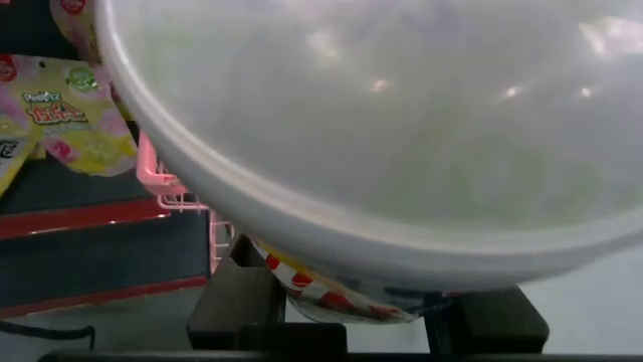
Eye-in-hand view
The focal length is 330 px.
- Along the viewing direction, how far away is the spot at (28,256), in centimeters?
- The depth is 86 cm.
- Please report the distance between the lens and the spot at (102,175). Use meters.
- It's about 0.57 m away.
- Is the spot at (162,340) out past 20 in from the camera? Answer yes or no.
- yes
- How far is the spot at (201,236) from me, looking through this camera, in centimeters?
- 94 cm or so.
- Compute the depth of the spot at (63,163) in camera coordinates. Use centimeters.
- 54 cm.
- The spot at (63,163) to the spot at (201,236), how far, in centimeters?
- roughly 45 cm
